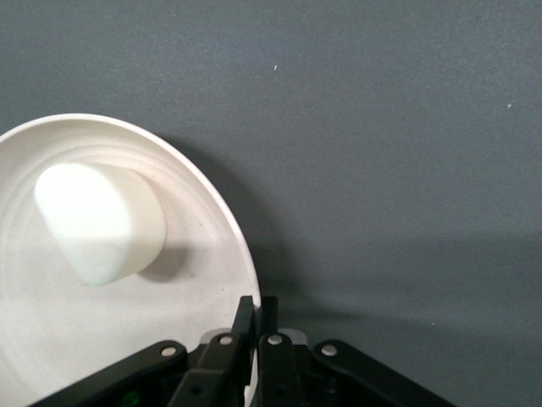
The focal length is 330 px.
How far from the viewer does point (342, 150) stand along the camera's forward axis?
16.2 cm

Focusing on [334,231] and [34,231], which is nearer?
[334,231]

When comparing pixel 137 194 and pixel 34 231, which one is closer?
pixel 137 194

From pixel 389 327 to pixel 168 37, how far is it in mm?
191

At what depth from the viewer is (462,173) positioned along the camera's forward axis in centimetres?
15.3

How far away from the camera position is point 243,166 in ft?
0.57

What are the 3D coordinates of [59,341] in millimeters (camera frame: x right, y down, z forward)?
(-133, 85, 203)

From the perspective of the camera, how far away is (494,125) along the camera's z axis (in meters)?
0.15

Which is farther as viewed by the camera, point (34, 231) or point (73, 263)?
point (34, 231)

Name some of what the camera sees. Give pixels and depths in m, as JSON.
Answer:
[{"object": "plate", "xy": [127, 338], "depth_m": 0.198}]

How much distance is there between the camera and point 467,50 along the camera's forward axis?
14.6 centimetres

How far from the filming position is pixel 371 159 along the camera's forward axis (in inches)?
6.31

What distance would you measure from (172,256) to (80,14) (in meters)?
0.14

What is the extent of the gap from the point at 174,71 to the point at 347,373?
0.530 ft

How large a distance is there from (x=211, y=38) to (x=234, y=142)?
0.178ft

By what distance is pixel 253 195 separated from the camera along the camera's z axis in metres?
0.17

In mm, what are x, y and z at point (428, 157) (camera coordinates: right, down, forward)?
(74, -23, 155)

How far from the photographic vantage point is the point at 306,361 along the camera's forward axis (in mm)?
113
